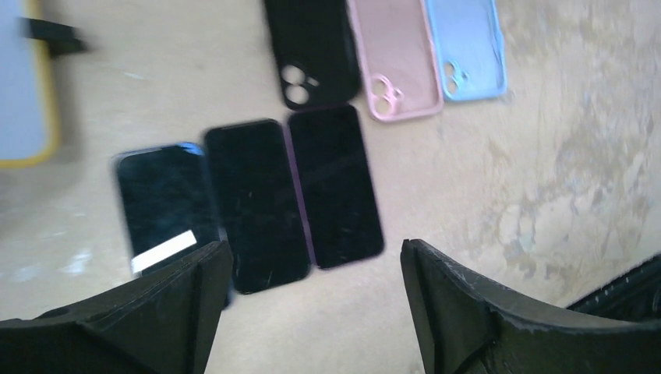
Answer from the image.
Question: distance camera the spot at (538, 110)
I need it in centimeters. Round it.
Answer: 36 centimeters

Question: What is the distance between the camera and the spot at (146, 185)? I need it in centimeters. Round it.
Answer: 27 centimeters

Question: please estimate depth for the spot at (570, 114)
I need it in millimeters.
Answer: 372 millimeters

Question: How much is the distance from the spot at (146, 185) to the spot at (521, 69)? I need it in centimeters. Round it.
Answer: 39 centimeters

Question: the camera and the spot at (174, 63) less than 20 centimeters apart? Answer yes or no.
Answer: No

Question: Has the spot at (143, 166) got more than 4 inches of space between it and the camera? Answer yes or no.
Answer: Yes

